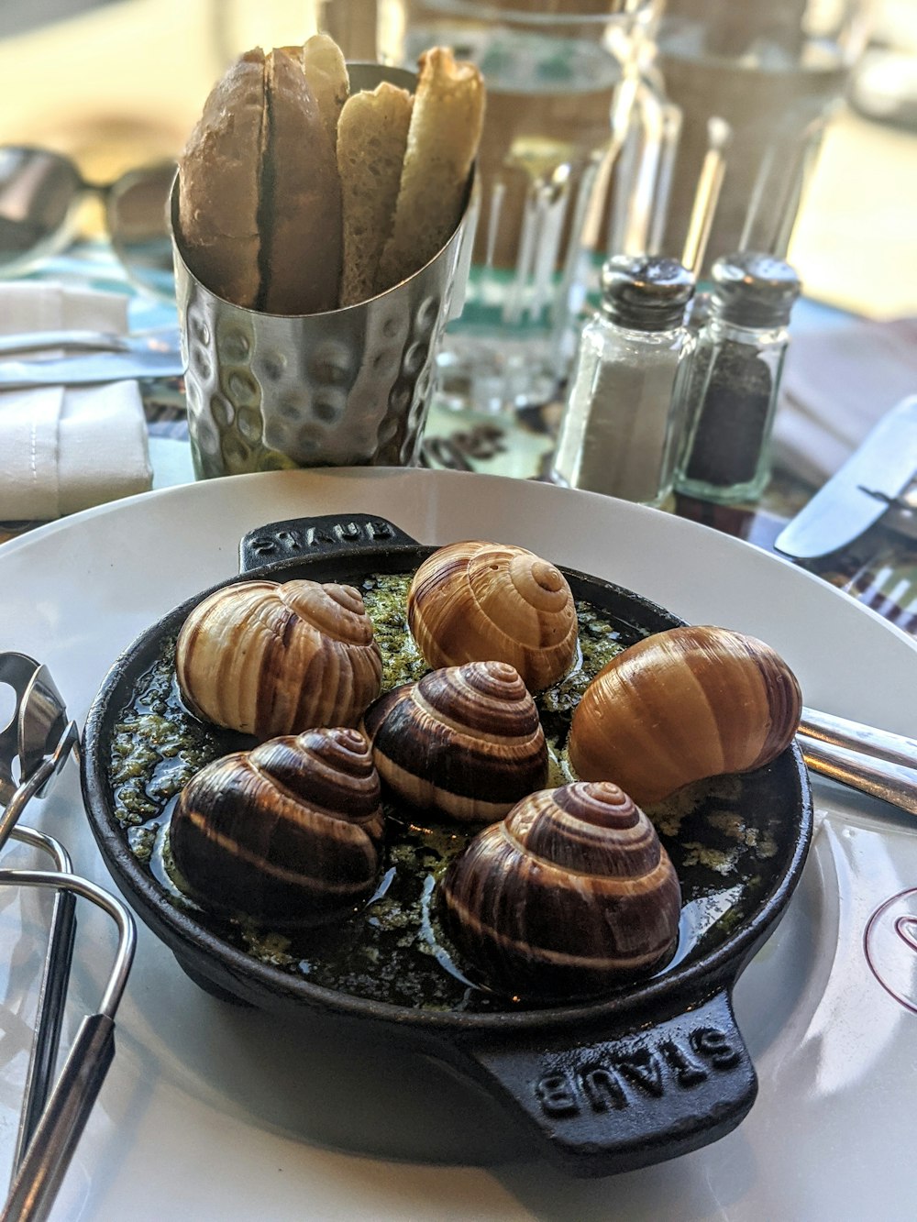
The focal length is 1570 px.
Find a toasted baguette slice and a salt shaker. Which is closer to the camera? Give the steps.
Toasted baguette slice: pixel (297, 199), depth ≈ 42.9 cm
Salt shaker: pixel (626, 382), depth ≈ 50.1 cm
Comparison: 42.9 < 50.1
Closer to the camera: toasted baguette slice
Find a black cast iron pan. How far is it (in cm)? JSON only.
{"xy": [523, 1057], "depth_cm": 31.8}
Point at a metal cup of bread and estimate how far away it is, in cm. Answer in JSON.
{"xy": [323, 179], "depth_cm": 43.1}
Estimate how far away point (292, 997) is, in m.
0.319
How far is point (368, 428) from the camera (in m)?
0.475
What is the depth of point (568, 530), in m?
0.476
